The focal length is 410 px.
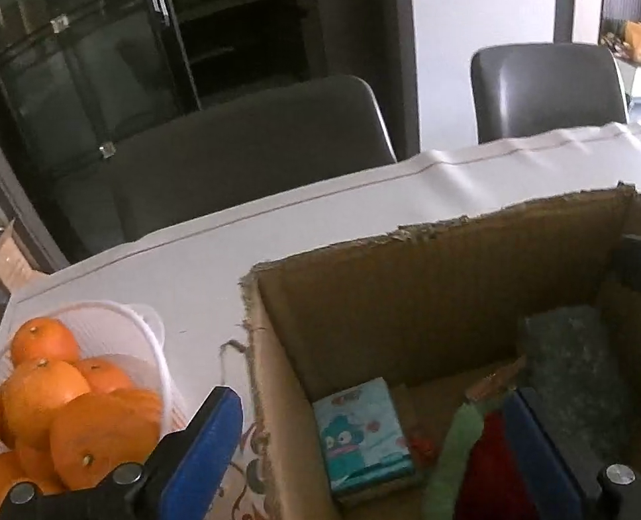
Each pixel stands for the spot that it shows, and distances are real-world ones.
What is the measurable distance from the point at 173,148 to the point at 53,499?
0.482 metres

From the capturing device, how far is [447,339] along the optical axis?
0.251 meters

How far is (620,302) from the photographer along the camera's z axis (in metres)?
0.227

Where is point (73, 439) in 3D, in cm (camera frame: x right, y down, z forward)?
(-14.0, 9.4, 17.9)

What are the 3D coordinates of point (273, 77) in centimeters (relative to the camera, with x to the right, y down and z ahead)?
(-36.4, -131.6, 272.1)

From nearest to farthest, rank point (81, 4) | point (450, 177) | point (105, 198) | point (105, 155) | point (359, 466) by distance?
point (359, 466) → point (450, 177) → point (81, 4) → point (105, 155) → point (105, 198)

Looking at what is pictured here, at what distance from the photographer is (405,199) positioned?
0.462m

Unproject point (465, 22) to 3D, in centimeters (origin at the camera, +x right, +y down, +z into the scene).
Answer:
(46.5, -82.7, 116.3)

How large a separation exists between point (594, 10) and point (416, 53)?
6.307 feet

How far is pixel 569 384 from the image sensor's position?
18.8cm

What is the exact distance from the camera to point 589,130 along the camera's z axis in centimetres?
52.5

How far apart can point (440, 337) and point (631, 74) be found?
2.643 metres

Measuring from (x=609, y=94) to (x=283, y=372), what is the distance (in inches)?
30.95

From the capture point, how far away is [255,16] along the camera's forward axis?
8.380ft

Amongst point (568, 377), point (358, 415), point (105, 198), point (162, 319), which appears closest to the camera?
point (568, 377)

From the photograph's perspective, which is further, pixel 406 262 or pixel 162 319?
pixel 162 319

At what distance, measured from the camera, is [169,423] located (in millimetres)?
227

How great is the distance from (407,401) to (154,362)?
190 millimetres

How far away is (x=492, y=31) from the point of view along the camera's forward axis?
119.4 cm

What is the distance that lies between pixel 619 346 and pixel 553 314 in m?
0.090

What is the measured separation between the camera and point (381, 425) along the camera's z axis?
23.3 cm

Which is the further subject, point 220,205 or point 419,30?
point 419,30
